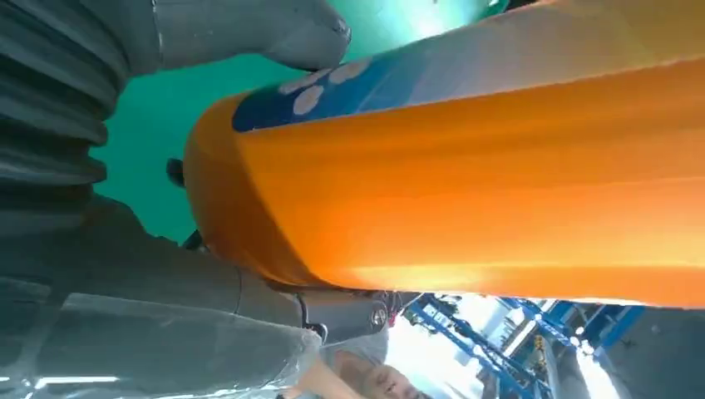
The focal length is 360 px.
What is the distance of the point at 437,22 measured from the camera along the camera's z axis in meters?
0.545

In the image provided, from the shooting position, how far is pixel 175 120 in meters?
0.269
